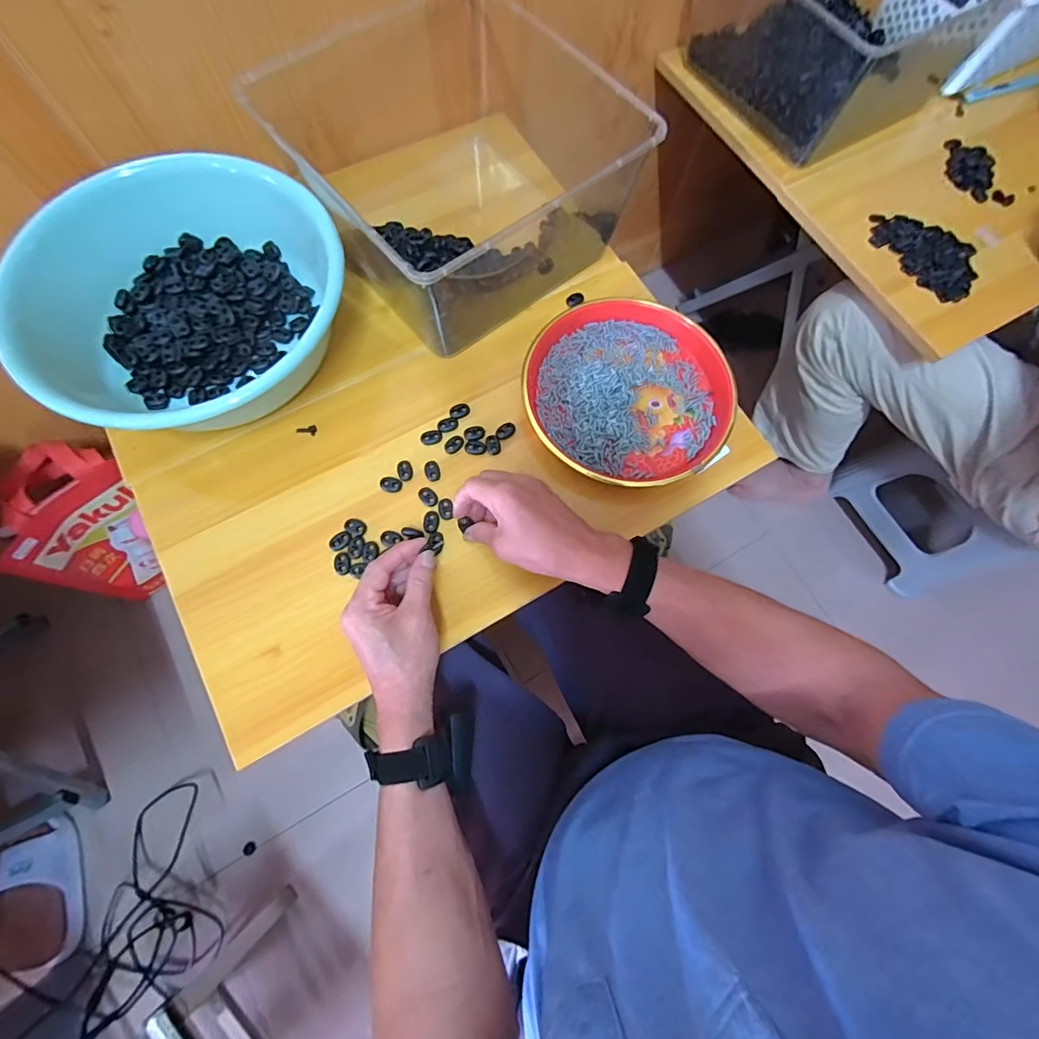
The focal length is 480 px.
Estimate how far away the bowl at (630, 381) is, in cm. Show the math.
Endpoints: (522, 390), (737, 391)
True span ~ 23.4 cm
Span in pixels = sqrt((737 - 522)**2 + (391 - 390)**2) = 215 px
Distance from the camera = focal length * true span / span in pixels = 480 * 23.4 / 215 = 52.2 cm
